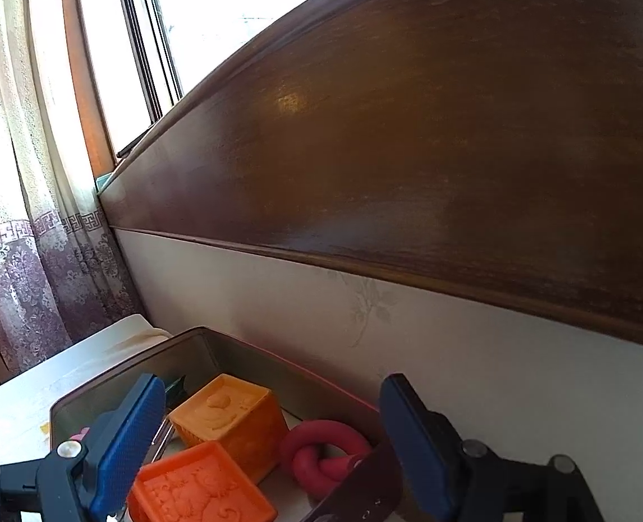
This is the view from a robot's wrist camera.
> Depth of point (190, 462) from the viewer (centimeters)?
Around 13.2 cm.
> what is distance of point (15, 64) to the camera
Report lengths in centimeters.
Around 55.6 cm.
> Less than 72 cm from the camera: is that where point (142, 46) is? Return a boolean.
True
> Which has more distance from the camera: point (192, 284) or point (116, 333)?
Point (116, 333).
> Is distance camera to point (150, 13) smaller than 30 cm? Return a boolean.
False
> Looking at this photo, what's the depth of point (301, 156) (centimeters)?
Around 14.2 cm.
